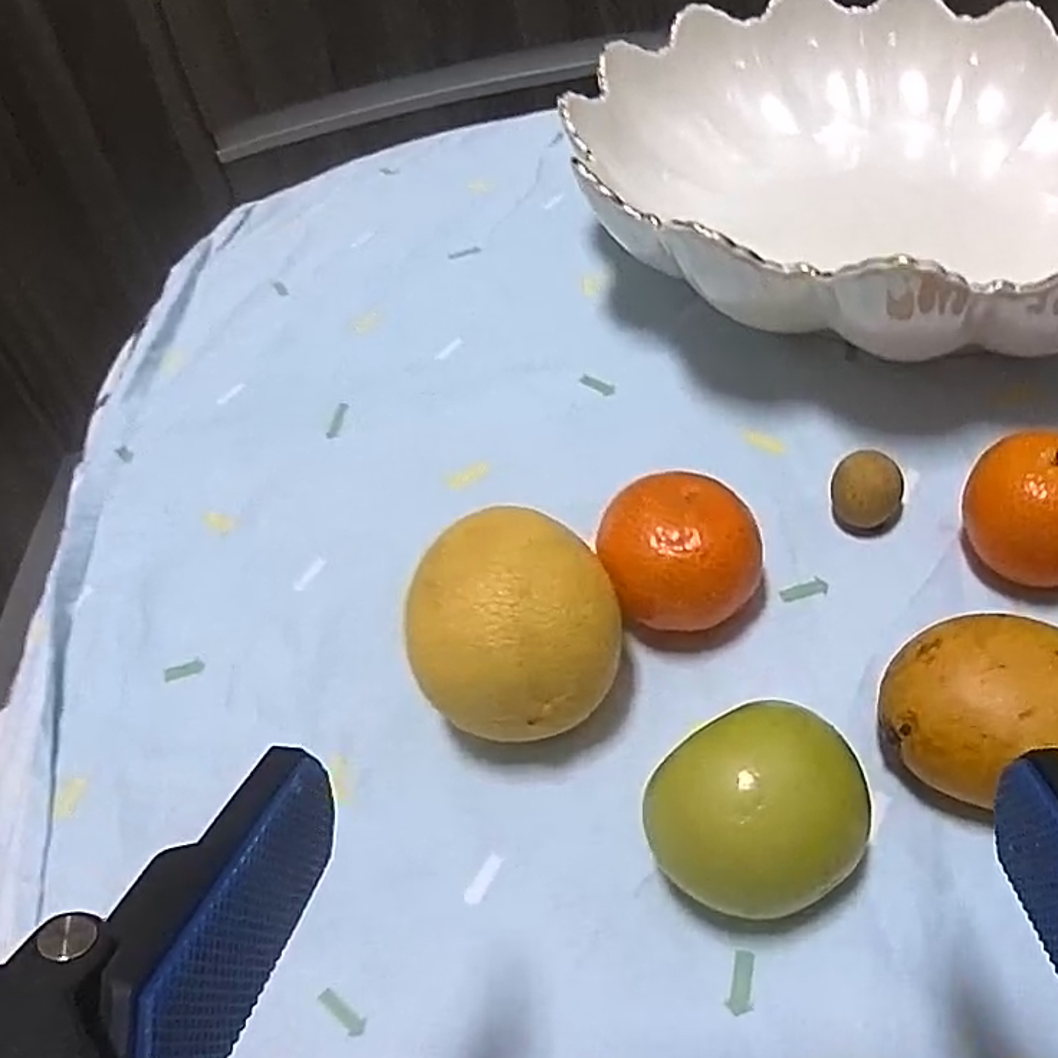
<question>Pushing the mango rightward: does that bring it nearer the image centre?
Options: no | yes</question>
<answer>no</answer>
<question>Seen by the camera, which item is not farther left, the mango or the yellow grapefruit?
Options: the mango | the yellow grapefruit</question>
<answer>the mango</answer>
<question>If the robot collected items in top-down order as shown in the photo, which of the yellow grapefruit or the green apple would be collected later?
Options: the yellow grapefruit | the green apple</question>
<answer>the green apple</answer>
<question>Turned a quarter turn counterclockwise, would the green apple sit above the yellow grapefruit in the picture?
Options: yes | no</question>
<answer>yes</answer>
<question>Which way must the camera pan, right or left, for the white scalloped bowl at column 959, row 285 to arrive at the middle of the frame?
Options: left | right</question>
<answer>right</answer>
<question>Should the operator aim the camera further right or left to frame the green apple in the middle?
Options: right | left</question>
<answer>right</answer>
